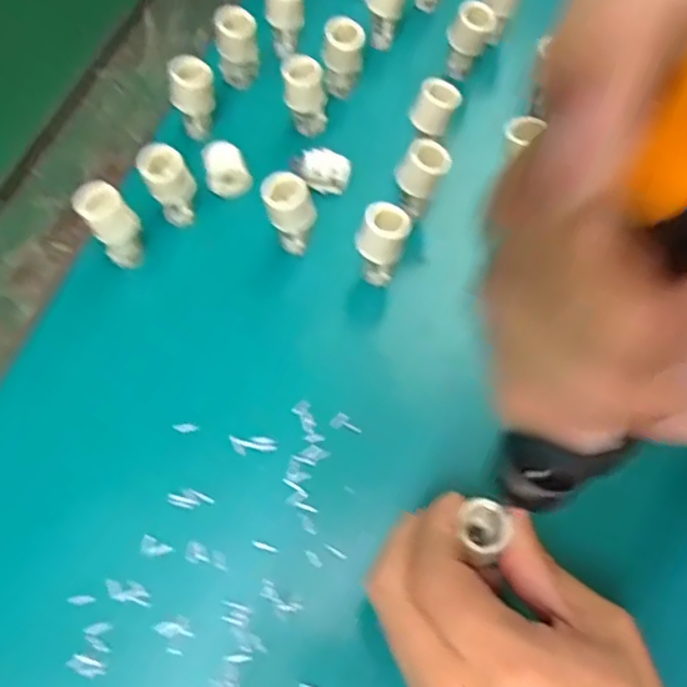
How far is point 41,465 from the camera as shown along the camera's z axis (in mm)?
292

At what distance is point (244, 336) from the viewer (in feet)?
1.083

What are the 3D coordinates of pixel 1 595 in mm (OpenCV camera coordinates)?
(-130, 95, 268)

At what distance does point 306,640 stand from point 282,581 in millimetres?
23

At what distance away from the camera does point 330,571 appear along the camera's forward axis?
0.277 metres

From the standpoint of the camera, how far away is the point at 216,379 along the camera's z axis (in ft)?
1.041

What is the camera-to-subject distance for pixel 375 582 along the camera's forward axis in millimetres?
238

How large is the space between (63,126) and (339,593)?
282 mm

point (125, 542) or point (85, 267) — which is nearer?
point (125, 542)

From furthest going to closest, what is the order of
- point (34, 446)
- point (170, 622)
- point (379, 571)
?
point (34, 446)
point (170, 622)
point (379, 571)

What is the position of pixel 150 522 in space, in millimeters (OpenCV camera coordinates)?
(-78, 72, 284)

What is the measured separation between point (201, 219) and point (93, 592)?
181mm

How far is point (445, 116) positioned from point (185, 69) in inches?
5.17

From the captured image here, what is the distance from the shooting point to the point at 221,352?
0.325 meters

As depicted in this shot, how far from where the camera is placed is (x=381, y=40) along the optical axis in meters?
0.411

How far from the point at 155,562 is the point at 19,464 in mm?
72

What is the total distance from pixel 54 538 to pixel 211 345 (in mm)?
105

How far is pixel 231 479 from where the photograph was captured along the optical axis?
0.294 metres

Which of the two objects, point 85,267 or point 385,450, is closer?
point 385,450

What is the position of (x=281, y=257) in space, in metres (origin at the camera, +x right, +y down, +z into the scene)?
(-0.031, -0.042, 0.350)

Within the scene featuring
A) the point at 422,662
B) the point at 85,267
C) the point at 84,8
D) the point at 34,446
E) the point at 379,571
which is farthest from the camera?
the point at 84,8

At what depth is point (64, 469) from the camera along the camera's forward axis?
293 millimetres

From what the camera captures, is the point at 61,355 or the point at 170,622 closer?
the point at 170,622
